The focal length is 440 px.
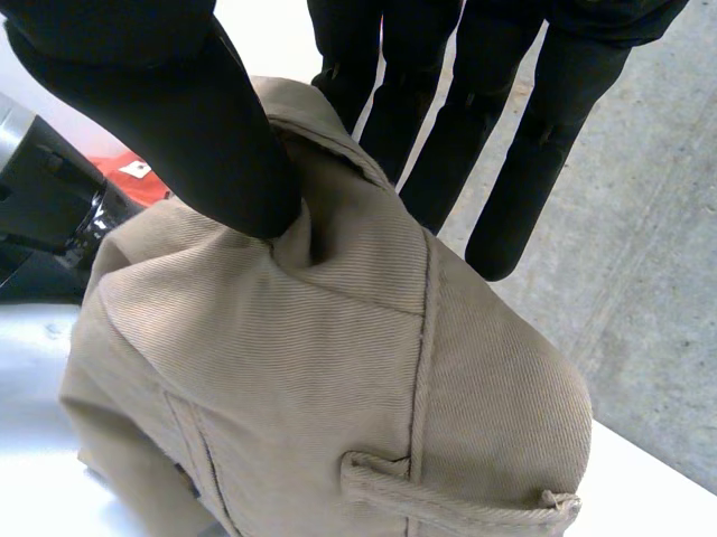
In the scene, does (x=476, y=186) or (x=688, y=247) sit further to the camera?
(x=476, y=186)

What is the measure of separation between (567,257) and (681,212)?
14.9cm

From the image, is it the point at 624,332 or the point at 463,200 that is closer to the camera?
the point at 624,332

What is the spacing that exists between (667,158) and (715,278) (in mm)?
162

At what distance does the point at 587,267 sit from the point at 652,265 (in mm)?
79

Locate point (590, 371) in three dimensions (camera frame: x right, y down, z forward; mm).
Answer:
(339, 154, 628)

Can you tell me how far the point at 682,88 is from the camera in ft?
1.816

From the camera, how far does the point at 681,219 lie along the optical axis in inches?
21.88

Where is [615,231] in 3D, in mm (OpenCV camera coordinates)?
(361, -47, 606)

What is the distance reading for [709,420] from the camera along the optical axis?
54.0cm

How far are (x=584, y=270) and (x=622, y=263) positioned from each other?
4.9 cm

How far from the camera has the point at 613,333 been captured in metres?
0.609

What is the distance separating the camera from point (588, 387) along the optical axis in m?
0.629

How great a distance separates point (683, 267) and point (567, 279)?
141 millimetres

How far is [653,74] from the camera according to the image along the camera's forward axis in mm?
574

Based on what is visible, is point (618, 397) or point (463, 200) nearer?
point (618, 397)

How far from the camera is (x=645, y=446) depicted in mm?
583

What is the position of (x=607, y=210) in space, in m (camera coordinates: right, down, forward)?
(0.353, -0.075, 0.612)

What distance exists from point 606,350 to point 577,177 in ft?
0.823

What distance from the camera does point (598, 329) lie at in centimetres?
62.0

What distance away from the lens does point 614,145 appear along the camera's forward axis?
60.6cm
